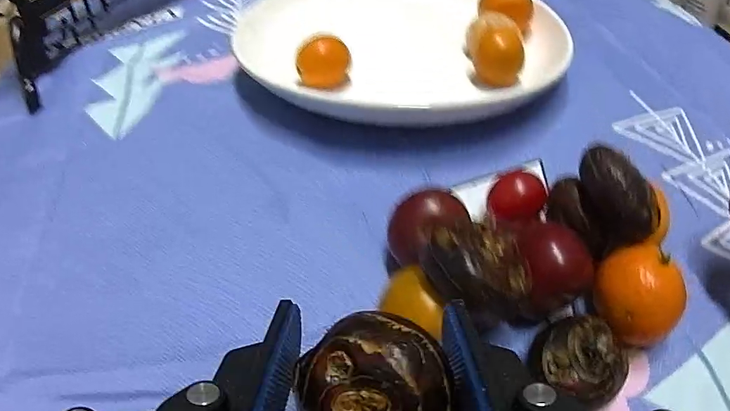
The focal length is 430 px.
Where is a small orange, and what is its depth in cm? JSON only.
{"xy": [323, 59], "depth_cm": 26.0}
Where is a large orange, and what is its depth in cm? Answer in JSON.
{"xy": [639, 284], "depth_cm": 14.3}
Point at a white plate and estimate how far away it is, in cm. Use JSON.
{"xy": [401, 20], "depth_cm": 35.6}
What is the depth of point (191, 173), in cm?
24.7
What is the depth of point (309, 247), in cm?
20.8
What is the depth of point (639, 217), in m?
0.150
